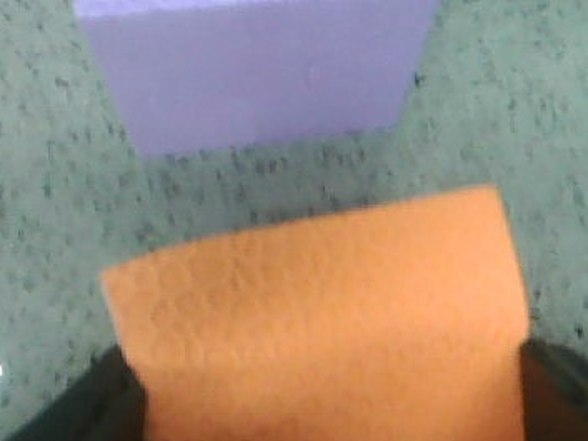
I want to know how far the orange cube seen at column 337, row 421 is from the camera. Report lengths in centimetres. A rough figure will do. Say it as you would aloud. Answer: Eleven centimetres.
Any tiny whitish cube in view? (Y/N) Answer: N.
